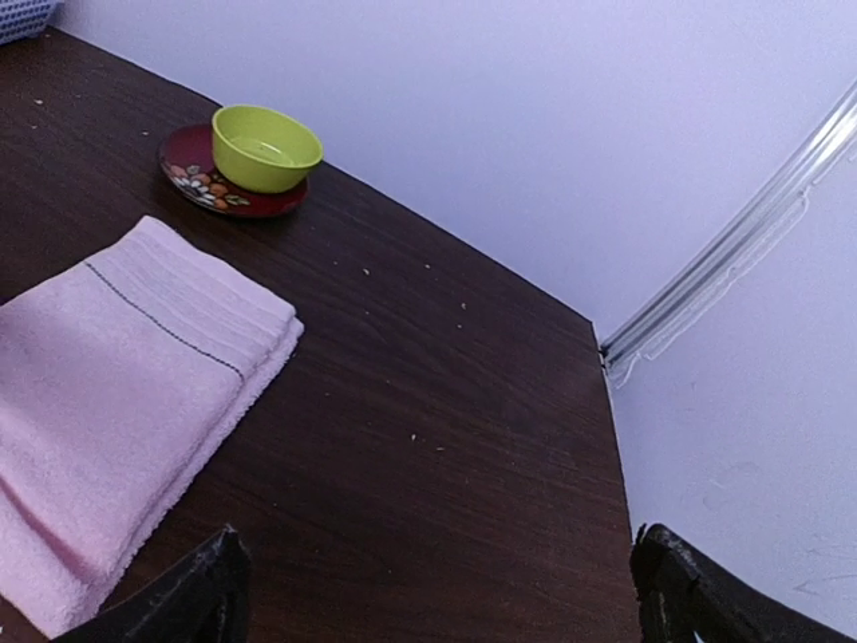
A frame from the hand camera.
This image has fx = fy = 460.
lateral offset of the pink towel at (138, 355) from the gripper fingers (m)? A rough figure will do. left 0.18 m
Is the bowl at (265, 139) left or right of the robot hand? left
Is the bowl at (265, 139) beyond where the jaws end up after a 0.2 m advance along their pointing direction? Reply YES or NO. YES
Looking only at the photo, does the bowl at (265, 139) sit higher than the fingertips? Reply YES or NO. YES
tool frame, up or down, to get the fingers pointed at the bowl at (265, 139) up
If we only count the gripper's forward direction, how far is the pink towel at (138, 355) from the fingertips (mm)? 138 mm
